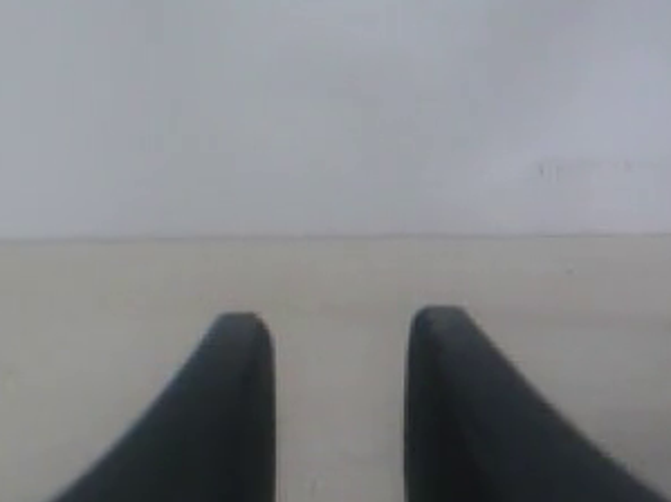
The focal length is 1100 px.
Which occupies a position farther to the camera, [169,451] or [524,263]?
[524,263]

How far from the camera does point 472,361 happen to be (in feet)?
0.34

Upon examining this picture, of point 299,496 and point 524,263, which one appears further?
point 524,263

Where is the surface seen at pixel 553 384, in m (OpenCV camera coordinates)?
(0.107, 0.065, 0.551)

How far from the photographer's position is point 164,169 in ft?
2.24

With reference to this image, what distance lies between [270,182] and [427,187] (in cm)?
9.8

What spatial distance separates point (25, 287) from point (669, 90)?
39.9cm

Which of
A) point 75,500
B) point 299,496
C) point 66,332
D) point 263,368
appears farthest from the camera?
point 66,332

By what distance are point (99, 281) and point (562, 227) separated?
0.29 meters

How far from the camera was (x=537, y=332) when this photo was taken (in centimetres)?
59.7

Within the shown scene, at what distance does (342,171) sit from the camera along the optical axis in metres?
0.68

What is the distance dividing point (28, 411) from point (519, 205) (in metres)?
0.32

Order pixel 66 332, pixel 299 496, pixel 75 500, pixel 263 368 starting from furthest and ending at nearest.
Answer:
pixel 66 332
pixel 299 496
pixel 263 368
pixel 75 500

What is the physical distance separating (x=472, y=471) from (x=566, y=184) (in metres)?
0.61

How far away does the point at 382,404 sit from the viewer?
536 millimetres

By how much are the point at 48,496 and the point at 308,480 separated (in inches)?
4.32

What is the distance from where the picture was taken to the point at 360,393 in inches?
21.54

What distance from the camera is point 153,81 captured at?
655 mm

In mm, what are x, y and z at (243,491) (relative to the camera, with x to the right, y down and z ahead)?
(-7, 19, 93)

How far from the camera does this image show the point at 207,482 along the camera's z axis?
3.19 inches

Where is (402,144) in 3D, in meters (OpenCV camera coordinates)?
(0.041, -0.065, 0.672)

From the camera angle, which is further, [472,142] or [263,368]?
[472,142]

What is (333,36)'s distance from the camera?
64.0 centimetres
